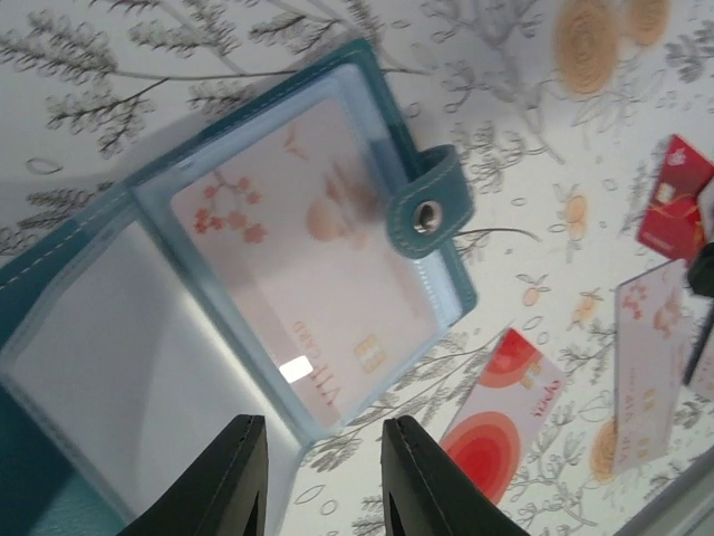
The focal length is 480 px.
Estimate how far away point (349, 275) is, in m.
0.15
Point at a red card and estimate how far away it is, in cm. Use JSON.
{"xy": [672, 235], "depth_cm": 24.2}
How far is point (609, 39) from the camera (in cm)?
19.5
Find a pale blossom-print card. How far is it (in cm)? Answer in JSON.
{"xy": [281, 214], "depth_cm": 13.2}
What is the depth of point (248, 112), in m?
0.13
